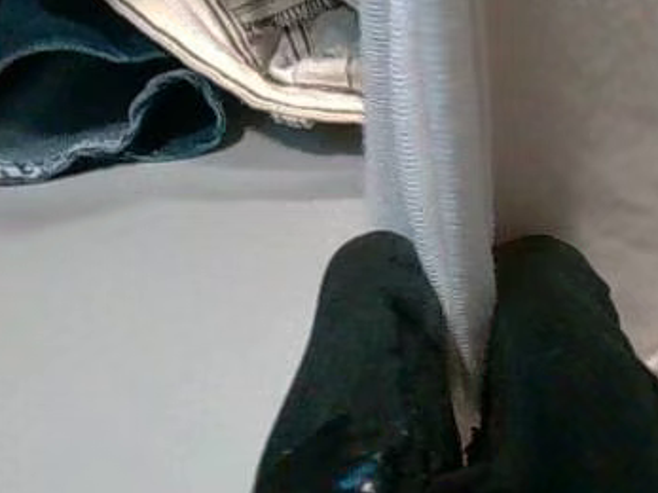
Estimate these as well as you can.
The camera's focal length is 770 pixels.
> Depth estimate for the point at (179, 397), please. Answer in a sentence.
It's about 7.9 in away.
> Between the point at (179, 397) and the point at (418, 338), how far is it? Answer in a sentence.
That's roughly 5.7 in.
> Of the point at (2, 184) and the point at (437, 370), which one is farther from the camera? Answer in a sentence.
That's the point at (2, 184).
> How big is the depth gap between the point at (279, 61) and the point at (475, 457)? Answer in a sentence.
The point at (279, 61) sits 9.1 in further back.
> please estimate depth for the point at (437, 211)
Tell me briefly.
Approximately 2.8 in.
> camera to the point at (418, 338) distance pls
Answer in a sentence.
That's 2.6 in.
> Tell me the distance between the point at (279, 61) and the point at (475, 457). Answer in a sentence.
It's about 9.8 in.
